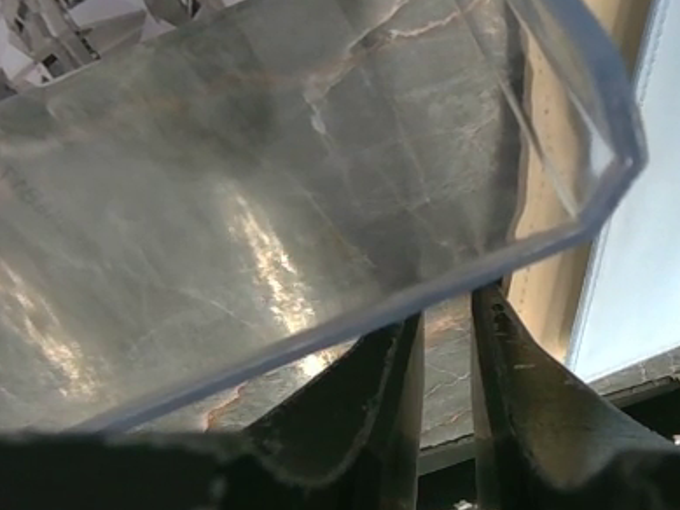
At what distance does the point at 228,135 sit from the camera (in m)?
0.12

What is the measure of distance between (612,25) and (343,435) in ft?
0.24

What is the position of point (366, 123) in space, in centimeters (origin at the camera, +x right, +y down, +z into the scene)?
(0.4, -2.1, 11.9)

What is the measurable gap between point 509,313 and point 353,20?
53 millimetres

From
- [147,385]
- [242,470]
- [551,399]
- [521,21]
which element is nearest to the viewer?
[242,470]

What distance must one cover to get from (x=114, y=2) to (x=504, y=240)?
0.263ft

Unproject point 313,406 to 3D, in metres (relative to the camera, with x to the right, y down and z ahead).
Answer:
(-0.003, 0.017, 0.089)

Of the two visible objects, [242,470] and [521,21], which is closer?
[242,470]

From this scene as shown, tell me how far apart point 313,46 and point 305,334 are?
0.193 feet

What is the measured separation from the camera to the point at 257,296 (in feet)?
0.47

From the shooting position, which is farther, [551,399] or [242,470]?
[551,399]

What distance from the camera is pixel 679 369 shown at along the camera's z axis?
195 millimetres

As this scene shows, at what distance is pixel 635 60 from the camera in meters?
0.11

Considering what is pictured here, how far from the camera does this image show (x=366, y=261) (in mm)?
141

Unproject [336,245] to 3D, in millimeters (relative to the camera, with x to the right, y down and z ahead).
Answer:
(0, -2, 138)

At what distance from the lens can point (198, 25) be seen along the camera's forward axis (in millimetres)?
105

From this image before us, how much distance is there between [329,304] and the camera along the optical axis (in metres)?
0.15

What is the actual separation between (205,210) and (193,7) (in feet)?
0.14

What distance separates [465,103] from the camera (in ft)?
0.39

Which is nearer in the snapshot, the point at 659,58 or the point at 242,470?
the point at 242,470

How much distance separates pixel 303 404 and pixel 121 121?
2.02 inches

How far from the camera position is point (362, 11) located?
106 mm

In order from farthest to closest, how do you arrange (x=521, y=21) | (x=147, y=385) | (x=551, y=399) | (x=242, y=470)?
(x=147, y=385) → (x=521, y=21) → (x=551, y=399) → (x=242, y=470)
